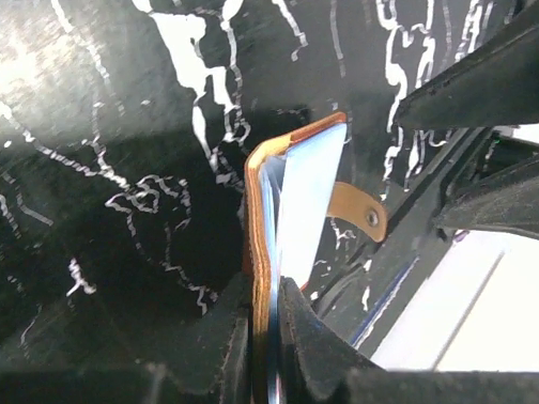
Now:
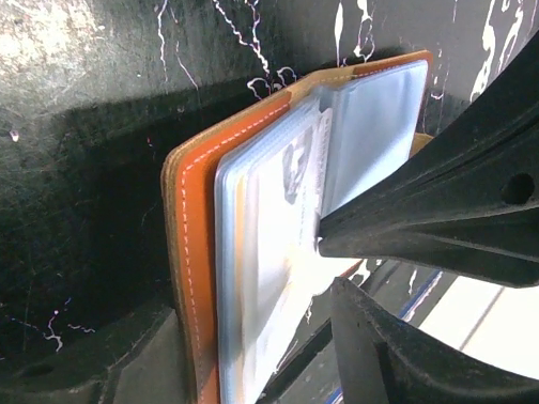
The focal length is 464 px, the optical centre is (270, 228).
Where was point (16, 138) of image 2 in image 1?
out of view
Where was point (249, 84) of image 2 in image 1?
[109, 203]
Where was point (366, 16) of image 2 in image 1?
[230, 107]
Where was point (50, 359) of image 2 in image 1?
on the gripper
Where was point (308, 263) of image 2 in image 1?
hidden
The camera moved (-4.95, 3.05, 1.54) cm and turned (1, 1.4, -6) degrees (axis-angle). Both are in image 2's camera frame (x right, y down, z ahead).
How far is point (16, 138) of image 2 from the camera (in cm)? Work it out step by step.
In image 1: out of view, so can't triangulate
Depth ~ 9.2 cm
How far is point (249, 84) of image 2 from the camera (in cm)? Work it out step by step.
In image 1: (109, 203)
Lens distortion: small
Without the rotation = (109, 203) rotated by (-1, -1.4, 6) degrees = (100, 194)
Disparity in x = 100 - 249 = -149 px
Pixels from centre = 100 - 270 = -170 px
Depth = (focal length * move right - pixels from centre * move ahead) / disparity = (464 * (-4.95) - (-170) * 1.54) / (-149) = (-2296.8 - (-261.8)) / (-149) = -2035 / (-149) = 13.7 cm
